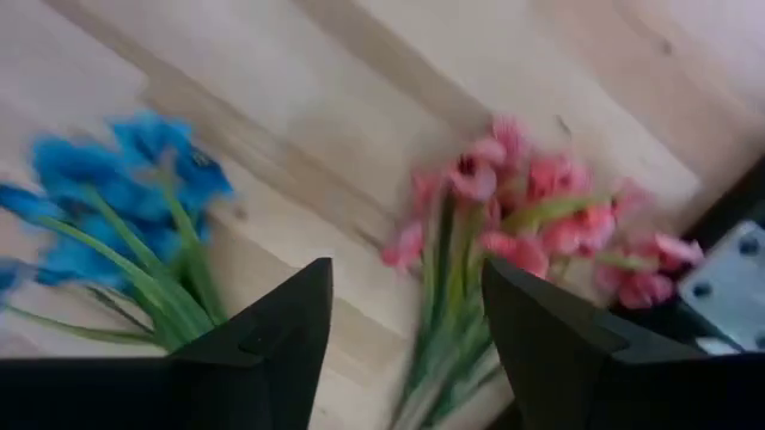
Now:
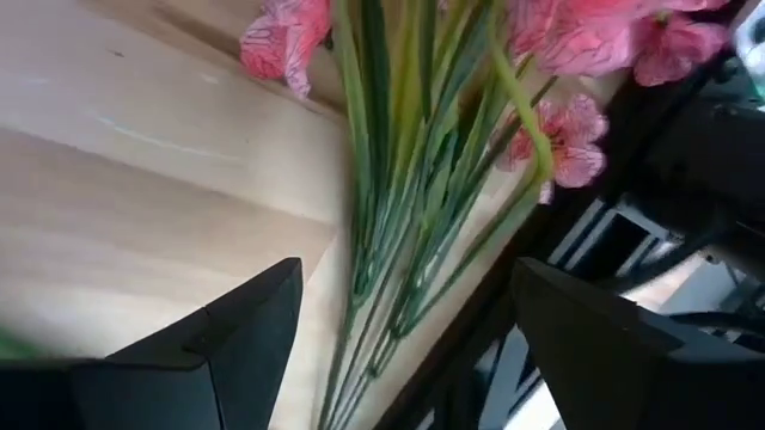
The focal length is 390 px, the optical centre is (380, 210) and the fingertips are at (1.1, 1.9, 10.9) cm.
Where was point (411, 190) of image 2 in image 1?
[453, 331]
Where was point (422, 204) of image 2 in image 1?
[458, 342]
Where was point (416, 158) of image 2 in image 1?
[457, 315]
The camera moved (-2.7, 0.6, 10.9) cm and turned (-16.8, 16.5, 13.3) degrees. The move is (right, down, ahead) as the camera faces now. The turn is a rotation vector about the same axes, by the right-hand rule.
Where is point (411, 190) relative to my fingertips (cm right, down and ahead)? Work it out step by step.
In image 1: (453, 331)
Lens distortion: small
Without the rotation = (453, 331) rotated by (16.8, -16.5, -13.3) degrees = (351, 206)
Disparity in x = 351 - 411 = -60 px
Pixels from centre = 351 - 380 = -29 px
Depth = (focal length * move right - pixels from centre * move ahead) / disparity = (390 * (-2.7) - (-29) * 10.9) / (-60) = (-1053 - (-316.1)) / (-60) = -736.9 / (-60) = 12.3 cm
Right of the camera = (x - centre x) * depth / focal length = (411 - 380) * 12.3 / 390 = 1.0 cm
Down from the camera = (y - centre y) * depth / focal length = (190 - 210) * 12.3 / 390 = -0.6 cm
Offset = (right, down, depth) - fingertips = (1.0, -0.6, 12.3) - (1.1, 1.9, 10.9) = (-0.1, -2.5, 1.4) cm
Between the fingers? no
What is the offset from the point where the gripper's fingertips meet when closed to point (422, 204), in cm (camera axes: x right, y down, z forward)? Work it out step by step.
In image 1: (458, 342)
Lens distortion: small
Without the rotation = (458, 342) rotated by (16.8, -16.5, -13.3) degrees = (357, 215)
Disparity in x = 357 - 422 = -65 px
Pixels from centre = 357 - 380 = -23 px
Depth = (focal length * move right - pixels from centre * move ahead) / disparity = (390 * (-2.7) - (-23) * 10.9) / (-65) = (-1053 - (-250.7)) / (-65) = -802.3 / (-65) = 12.3 cm
Right of the camera = (x - centre x) * depth / focal length = (422 - 380) * 12.3 / 390 = 1.3 cm
Down from the camera = (y - centre y) * depth / focal length = (204 - 210) * 12.3 / 390 = -0.2 cm
Offset = (right, down, depth) - fingertips = (1.3, -0.2, 12.3) - (1.1, 1.9, 10.9) = (0.2, -2.1, 1.4) cm
Between the fingers? no
